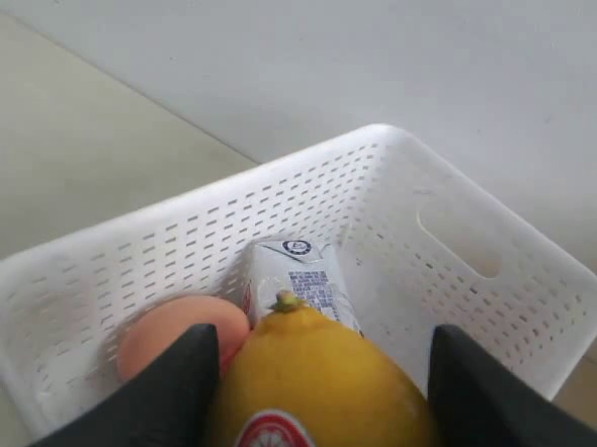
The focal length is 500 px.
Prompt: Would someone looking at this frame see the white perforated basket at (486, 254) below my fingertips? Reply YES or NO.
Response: NO.

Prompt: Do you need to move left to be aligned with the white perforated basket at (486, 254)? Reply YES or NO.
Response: NO

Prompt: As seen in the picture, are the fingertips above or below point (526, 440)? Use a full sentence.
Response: The fingertips appear above point (526, 440) in the picture.

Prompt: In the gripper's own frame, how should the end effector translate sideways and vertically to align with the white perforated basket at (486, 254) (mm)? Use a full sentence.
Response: Aligning the claw with the white perforated basket at (486, 254) in gripper coordinates takes 85 millimeters to the right and 32 millimeters down.

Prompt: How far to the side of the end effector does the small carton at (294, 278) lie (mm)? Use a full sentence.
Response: The left-right offset of the small carton at (294, 278) with respect to the end effector is 13 millimeters to the left.

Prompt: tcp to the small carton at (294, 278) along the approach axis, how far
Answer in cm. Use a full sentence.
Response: Counting only the direction the gripper points, the small carton at (294, 278) is ahead of the jaw tips by 10.9 centimeters.

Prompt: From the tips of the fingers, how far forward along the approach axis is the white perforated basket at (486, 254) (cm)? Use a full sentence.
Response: The axial distance from the jaws to the white perforated basket at (486, 254) is 13.6 centimeters.

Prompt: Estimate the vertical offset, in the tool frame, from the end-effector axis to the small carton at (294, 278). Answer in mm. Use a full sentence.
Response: The gripper's vertical error to the small carton at (294, 278), expressed in its own frame, is 32 millimeters down.

